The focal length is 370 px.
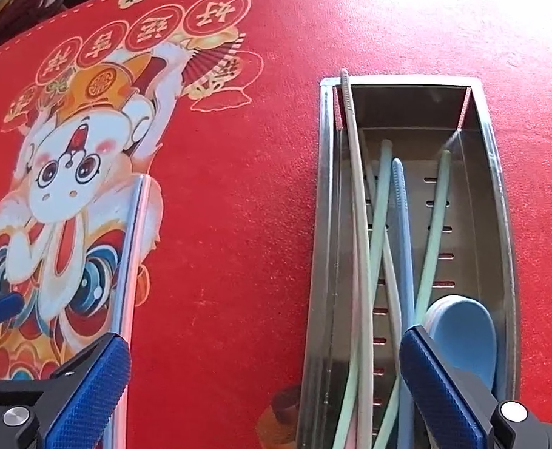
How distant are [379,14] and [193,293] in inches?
10.79

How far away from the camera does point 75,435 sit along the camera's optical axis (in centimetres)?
7.1

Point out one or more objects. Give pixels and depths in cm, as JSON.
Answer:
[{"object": "blue spoon", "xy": [461, 329], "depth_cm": 14.6}, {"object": "tray", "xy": [321, 232], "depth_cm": 17.3}]

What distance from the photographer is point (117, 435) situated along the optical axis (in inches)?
7.34

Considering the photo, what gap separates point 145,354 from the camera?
21.0 cm

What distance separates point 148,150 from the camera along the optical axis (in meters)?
0.275

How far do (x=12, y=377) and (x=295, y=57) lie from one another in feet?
1.120

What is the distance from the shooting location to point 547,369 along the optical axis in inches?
6.06

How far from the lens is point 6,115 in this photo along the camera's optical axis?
370mm

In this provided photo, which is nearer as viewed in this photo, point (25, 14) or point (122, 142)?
point (122, 142)

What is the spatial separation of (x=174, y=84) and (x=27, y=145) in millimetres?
179

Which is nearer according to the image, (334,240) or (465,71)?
(334,240)

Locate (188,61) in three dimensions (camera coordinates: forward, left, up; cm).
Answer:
(30.9, 7.7, 14.7)

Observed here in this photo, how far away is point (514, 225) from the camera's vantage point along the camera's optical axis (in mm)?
191

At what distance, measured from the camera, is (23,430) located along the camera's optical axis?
58 millimetres

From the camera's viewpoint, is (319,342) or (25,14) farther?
(25,14)

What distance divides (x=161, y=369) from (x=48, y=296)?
11.7 centimetres

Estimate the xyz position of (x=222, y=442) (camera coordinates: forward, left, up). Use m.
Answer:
(0.179, 0.029, -0.119)
